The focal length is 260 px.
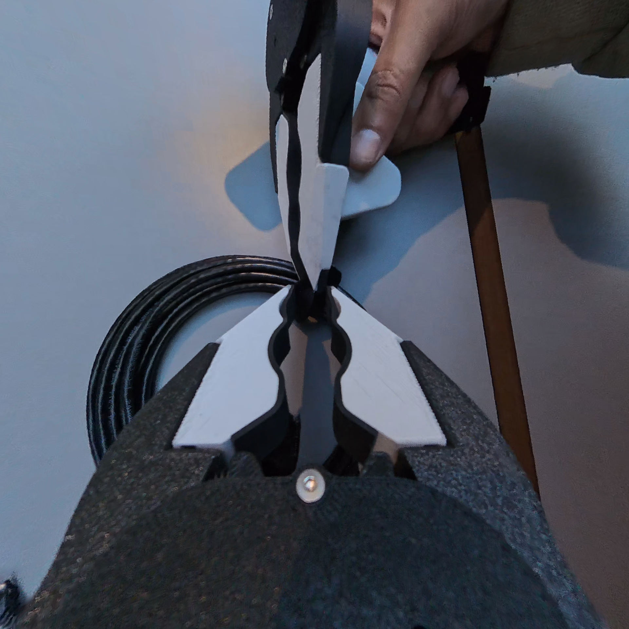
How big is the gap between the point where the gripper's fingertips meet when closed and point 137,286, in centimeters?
13.6

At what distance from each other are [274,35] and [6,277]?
0.244m

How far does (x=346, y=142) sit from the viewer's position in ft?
0.383

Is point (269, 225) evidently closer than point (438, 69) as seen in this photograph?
No

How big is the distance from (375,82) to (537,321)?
7.27 inches

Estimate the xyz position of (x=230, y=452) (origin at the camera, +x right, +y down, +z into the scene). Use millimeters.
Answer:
(-20, 33, 63)

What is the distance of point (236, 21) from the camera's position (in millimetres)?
206

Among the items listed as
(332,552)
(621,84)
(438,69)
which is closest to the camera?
(332,552)

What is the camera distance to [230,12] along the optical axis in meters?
0.207

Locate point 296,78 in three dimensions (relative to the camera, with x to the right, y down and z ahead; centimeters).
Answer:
(-0.9, -12.1, 13.6)

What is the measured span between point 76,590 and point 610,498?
0.939ft

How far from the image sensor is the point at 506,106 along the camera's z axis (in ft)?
0.655

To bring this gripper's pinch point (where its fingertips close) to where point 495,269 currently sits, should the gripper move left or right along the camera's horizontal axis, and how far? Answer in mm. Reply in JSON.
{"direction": "right", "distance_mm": 131}

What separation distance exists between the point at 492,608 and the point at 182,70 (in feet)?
1.022

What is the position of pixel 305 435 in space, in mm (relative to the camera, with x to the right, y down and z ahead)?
(-6, 85, 185)

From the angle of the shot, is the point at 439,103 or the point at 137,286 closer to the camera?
the point at 439,103

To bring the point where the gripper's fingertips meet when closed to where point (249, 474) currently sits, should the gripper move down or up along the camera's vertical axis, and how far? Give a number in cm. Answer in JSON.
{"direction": "down", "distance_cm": 4.8}

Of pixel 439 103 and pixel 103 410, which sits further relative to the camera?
pixel 103 410

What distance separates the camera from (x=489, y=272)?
19.1 cm

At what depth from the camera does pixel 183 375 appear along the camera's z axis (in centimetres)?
8.0

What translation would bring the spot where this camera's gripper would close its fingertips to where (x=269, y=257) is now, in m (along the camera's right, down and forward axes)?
(-0.031, -0.024, 0.026)

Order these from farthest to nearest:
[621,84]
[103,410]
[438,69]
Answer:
1. [621,84]
2. [103,410]
3. [438,69]

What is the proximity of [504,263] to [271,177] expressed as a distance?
18.2cm

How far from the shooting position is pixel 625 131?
0.197 meters

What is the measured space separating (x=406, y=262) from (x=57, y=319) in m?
0.256

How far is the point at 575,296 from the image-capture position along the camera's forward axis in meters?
0.189

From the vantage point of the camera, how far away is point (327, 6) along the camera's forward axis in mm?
100
